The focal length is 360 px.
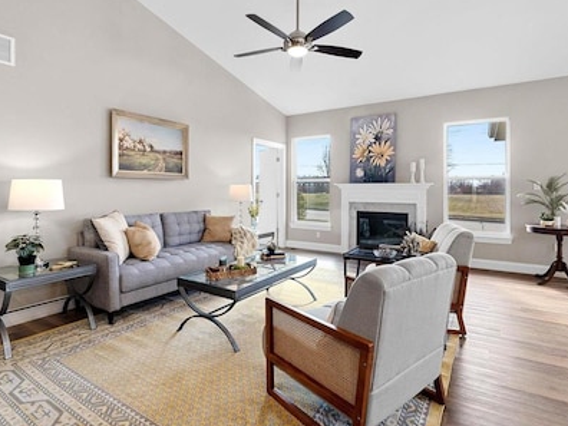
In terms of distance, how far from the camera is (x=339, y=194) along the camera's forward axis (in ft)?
22.1

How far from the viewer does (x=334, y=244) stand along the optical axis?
22.4 ft

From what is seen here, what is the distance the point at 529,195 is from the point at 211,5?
16.4ft

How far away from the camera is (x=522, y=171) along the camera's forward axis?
5062 mm

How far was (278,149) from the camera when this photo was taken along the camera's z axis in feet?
23.4

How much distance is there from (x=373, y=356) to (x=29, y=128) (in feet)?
12.2

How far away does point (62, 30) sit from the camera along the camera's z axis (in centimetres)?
361

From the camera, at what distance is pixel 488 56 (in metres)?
4.44

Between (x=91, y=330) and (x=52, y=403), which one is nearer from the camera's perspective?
(x=52, y=403)

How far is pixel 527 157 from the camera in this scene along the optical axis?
5.01 meters

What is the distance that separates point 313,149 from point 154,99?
10.9ft

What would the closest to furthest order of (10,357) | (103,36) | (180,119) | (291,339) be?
(291,339) < (10,357) < (103,36) < (180,119)

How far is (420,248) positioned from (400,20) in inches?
105

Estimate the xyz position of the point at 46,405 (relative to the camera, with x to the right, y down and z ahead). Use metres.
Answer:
(-1.38, 1.10, 2.22)

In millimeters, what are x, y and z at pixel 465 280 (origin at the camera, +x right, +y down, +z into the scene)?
(1473, 529, 2918)

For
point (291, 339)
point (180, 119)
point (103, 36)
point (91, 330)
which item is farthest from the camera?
point (180, 119)

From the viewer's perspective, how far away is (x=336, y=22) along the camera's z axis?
2.71m

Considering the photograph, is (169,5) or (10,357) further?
(169,5)

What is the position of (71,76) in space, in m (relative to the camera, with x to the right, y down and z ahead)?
(-2.26, -1.47, 3.73)

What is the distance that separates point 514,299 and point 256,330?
2905 millimetres

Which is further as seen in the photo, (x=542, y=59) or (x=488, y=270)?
(x=488, y=270)

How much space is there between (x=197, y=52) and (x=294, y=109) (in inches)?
91.3

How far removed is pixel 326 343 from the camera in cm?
180
